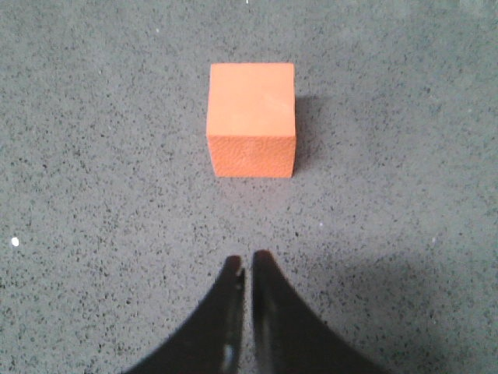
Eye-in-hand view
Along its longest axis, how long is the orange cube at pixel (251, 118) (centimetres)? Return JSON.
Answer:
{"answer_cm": 8.2}
